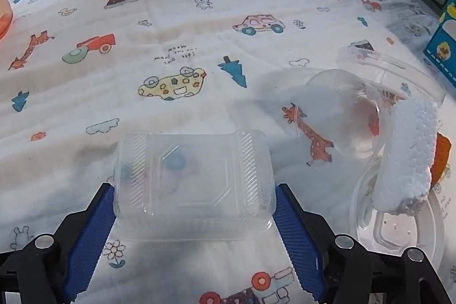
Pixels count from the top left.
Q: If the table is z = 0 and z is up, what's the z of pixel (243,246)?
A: It's 0.0 centimetres up.
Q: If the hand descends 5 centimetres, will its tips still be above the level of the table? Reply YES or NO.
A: NO
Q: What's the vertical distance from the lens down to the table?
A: The camera is at 14.7 centimetres.
